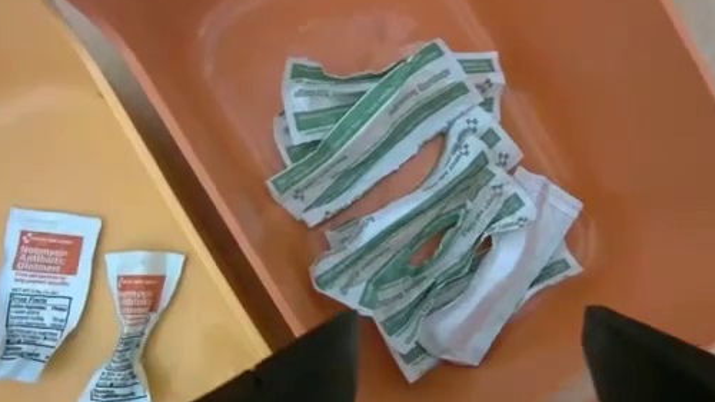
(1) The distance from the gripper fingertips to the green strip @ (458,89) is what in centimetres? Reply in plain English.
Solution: The fingertips are 9.9 centimetres from the green strip @ (458,89).
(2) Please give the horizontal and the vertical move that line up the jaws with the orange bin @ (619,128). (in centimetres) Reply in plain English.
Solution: Correction is 5.8 centimetres to the right and 3.8 centimetres up.
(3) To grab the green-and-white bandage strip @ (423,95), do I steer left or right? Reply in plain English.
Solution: Looks like left.
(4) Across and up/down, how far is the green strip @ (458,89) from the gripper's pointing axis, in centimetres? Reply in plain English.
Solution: The sideways and vertical offset from the gripper's axis to the green strip @ (458,89) is 0.2 centimetres to the right and 5.0 centimetres up.
